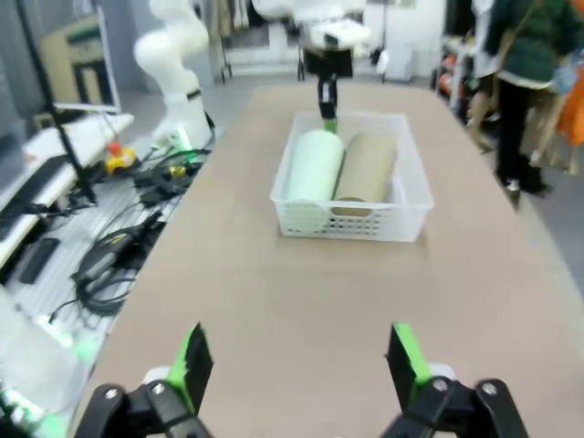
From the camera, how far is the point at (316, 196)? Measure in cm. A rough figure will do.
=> 44
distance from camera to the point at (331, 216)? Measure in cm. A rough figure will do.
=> 44
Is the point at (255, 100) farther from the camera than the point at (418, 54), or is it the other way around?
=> point at (418, 54)
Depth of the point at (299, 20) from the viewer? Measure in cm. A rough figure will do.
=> 47
